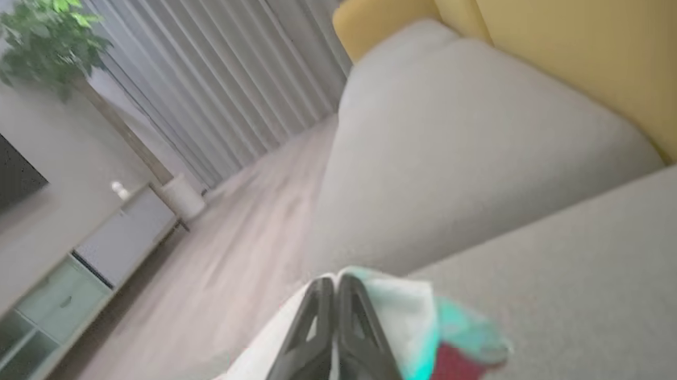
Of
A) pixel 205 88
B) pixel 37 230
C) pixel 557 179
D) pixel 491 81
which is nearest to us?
pixel 557 179

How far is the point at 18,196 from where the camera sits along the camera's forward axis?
7.883ft

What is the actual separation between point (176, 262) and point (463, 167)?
2466mm

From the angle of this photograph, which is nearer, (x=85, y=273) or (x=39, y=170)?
(x=85, y=273)

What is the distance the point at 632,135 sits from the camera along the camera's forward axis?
53.5cm

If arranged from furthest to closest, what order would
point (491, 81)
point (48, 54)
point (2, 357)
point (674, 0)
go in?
1. point (48, 54)
2. point (2, 357)
3. point (491, 81)
4. point (674, 0)

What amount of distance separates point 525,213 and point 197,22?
3.724 meters

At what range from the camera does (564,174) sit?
1.749 feet

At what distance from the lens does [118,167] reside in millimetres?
3294

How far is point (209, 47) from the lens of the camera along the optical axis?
371.6 centimetres

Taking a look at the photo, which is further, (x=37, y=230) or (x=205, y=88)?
(x=205, y=88)

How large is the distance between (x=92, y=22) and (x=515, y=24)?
10.868 feet

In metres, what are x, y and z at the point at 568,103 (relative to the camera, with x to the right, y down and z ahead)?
(0.356, -0.132, 0.647)

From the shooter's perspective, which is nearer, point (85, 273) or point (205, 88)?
point (85, 273)

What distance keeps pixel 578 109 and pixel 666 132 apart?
0.415 ft

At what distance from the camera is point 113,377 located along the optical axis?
1.663m

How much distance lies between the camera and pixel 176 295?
2.085 m

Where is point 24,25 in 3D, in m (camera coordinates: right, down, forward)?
(-2.198, -1.153, 2.888)

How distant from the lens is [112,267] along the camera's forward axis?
238.5 centimetres

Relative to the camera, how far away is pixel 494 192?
0.565m

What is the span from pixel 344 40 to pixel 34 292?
7.604 ft

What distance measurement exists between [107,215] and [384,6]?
2188 millimetres

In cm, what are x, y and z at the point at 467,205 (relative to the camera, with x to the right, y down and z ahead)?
(18.3, 2.3, 57.4)
